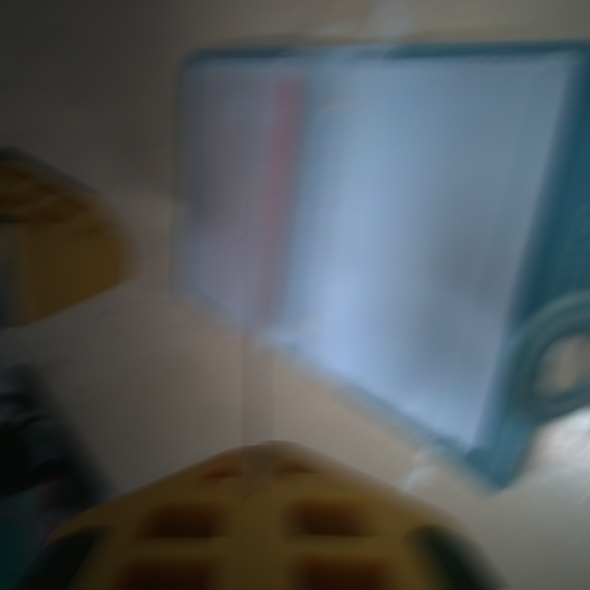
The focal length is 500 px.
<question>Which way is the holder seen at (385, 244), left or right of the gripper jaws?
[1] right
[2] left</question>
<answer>1</answer>
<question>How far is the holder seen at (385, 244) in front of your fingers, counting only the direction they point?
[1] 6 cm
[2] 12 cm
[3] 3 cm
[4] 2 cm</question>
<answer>1</answer>
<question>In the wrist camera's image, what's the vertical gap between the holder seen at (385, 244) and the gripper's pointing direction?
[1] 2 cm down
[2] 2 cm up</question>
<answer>2</answer>
